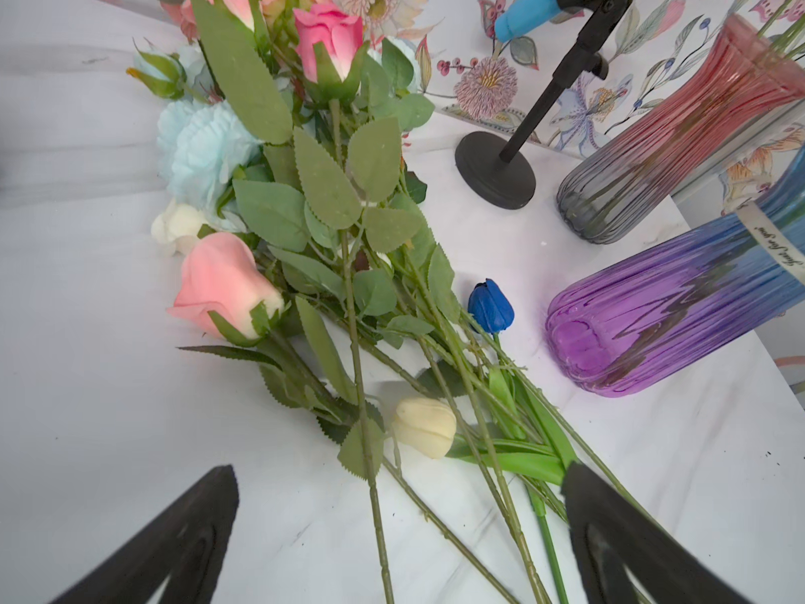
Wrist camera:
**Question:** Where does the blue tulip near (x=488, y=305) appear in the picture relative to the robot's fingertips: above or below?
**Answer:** The blue tulip near (x=488, y=305) appears above the robot's fingertips in the picture.

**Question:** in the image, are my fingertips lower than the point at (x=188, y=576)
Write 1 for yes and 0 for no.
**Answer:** 0.

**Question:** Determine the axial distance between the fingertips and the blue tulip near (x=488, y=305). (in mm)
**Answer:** Something like 184mm.

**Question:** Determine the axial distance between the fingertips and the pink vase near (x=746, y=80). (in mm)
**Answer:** Something like 274mm.

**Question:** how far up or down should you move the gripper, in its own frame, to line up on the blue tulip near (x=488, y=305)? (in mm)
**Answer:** Shift 46mm down.

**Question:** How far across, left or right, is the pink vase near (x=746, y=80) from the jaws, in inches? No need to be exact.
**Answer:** 12in to the right, more or less.

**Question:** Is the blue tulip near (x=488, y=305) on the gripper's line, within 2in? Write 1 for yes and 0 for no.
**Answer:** 0

